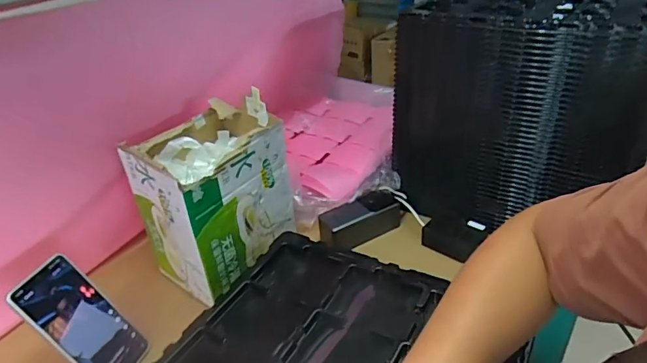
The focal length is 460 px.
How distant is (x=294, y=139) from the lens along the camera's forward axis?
3.162 feet

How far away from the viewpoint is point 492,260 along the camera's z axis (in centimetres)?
40.1

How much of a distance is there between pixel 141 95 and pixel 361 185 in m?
0.682

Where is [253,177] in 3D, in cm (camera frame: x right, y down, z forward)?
(-9.5, -0.6, 63.4)

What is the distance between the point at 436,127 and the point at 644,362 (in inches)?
27.45

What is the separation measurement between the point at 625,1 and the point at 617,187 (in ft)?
1.695

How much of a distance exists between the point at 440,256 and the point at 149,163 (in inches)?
17.26

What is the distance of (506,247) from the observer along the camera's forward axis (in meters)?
0.406

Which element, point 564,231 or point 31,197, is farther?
point 31,197

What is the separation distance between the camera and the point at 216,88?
3.875ft

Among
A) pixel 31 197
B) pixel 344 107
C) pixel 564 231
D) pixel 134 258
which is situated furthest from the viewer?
pixel 344 107

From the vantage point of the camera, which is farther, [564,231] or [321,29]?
[321,29]

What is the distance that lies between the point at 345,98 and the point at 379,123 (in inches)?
6.05

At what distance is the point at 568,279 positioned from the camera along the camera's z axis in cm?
36.9

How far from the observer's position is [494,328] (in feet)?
1.196

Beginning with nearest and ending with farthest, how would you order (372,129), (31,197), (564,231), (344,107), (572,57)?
(564,231) < (572,57) < (31,197) < (372,129) < (344,107)

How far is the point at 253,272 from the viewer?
0.604 metres

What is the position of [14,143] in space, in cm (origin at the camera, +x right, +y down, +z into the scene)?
(-40.9, -5.0, 61.3)

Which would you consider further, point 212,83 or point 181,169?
point 212,83

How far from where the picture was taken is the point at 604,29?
0.561 meters

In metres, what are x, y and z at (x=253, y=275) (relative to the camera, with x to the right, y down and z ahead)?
(-0.090, 0.122, 0.599)

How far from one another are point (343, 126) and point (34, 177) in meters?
0.580

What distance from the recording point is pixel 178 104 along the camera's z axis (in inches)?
47.80
